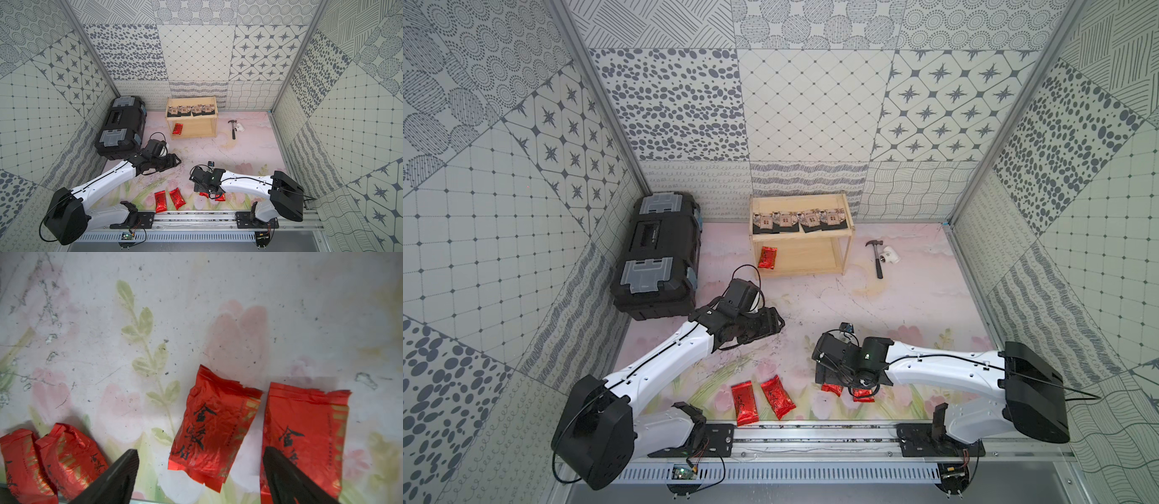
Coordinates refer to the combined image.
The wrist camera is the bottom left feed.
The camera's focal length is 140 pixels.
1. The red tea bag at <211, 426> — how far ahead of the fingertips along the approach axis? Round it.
2 centimetres in the pointing direction.
